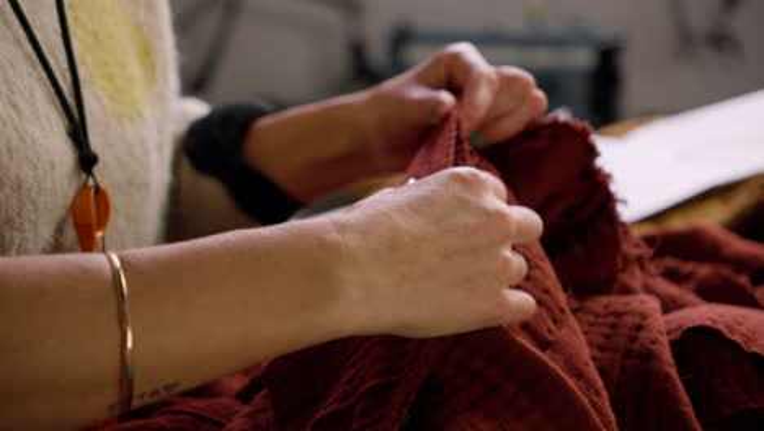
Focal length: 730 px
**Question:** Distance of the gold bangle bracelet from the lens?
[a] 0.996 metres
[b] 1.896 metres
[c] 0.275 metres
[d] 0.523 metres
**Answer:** [c]

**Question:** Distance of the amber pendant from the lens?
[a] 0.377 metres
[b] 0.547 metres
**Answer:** [a]

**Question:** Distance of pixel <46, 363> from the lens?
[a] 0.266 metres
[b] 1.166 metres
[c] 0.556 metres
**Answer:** [a]

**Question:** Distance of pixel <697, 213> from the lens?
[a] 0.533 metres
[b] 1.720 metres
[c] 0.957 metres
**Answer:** [a]

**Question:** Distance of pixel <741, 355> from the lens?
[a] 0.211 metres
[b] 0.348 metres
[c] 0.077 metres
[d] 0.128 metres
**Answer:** [b]

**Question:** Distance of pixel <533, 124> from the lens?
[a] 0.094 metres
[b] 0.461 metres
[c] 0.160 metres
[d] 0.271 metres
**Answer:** [b]

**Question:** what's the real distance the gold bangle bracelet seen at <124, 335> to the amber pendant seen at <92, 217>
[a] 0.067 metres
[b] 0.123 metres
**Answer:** [b]

